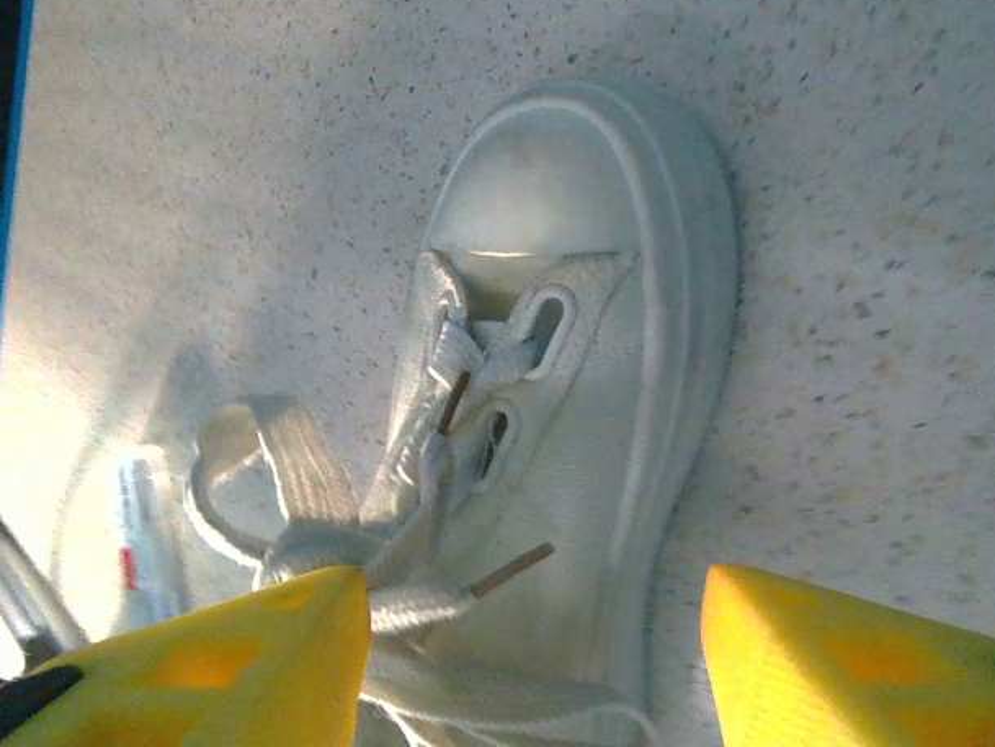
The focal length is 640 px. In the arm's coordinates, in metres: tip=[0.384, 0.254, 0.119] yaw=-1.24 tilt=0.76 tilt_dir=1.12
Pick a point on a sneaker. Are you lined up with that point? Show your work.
Sneaker: pixel (564, 355)
Spot straight below the gripper: (744, 496)
Offset right in the picture ≈ -0.027 m
Offset up in the picture ≈ 0.039 m
Picture right, in the arm's axes = (cos(yaw), sin(yaw)) = (cos(-1.24), sin(-1.24)) = (0.325, -0.946)
Picture up, in the arm's axes = (-sin(yaw), cos(yaw)) = (0.946, 0.325)
Move = offset right · picture right + offset up · picture up = -0.027 · (0.325, -0.946) + 0.039 · (0.946, 0.325) = (0.028, 0.038) m
New position = tip + move = (0.384, 0.254) + (0.028, 0.038) = (0.412, 0.292) m
Distance to move = √(0.028² + 0.038²) = 0.047 m
Lined up (within 0.02 m)? 0.047 ≥ 0.02, so no
